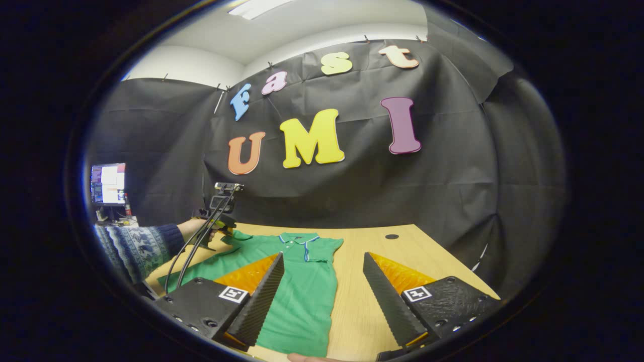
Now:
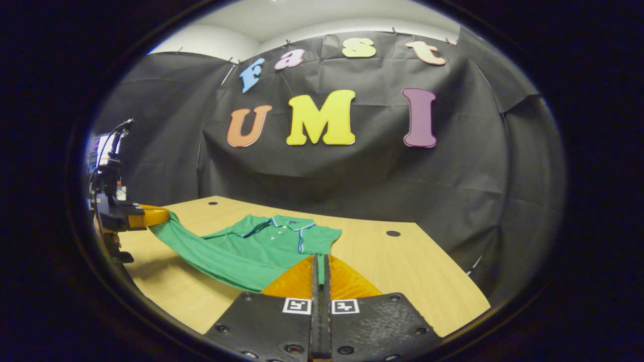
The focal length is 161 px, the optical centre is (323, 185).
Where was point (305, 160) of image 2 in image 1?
[302, 180]
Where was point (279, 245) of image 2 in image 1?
[288, 257]
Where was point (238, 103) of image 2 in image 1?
[233, 131]
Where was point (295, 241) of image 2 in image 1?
[301, 252]
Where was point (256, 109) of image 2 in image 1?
[251, 137]
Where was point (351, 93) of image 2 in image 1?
[335, 112]
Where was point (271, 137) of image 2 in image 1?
[268, 162]
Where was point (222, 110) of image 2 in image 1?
[219, 139]
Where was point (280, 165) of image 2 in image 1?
[280, 187]
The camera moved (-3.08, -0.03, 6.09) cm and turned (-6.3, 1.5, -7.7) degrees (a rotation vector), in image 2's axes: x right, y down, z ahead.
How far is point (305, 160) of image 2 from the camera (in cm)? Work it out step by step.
In image 1: (302, 180)
Lens distortion: small
Corrected for the turn = (302, 180) rotated by (6.3, -1.5, 7.7) degrees = (300, 159)
Disparity in x = 300 - 305 = -5 px, too small to triangulate
Depth by eye ≈ 75.5 cm
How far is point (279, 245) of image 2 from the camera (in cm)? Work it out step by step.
In image 1: (288, 257)
Lens distortion: too large to triangulate
Depth by eye ≈ 42.4 cm
